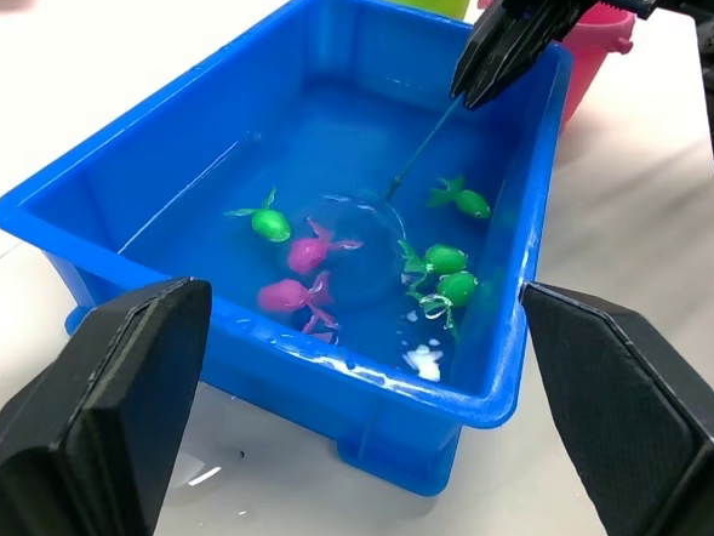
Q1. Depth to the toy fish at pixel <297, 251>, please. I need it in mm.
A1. The camera is 242 mm from the toy fish at pixel <297, 251>.

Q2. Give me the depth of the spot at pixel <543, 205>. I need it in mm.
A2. 203 mm.

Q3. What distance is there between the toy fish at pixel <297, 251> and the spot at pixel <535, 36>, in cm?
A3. Around 16.1 cm.

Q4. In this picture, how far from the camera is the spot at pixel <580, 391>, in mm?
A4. Roughly 77 mm from the viewpoint.

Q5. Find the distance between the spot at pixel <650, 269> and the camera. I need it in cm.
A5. Roughly 31.3 cm from the viewpoint.

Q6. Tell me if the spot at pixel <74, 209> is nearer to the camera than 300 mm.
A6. yep

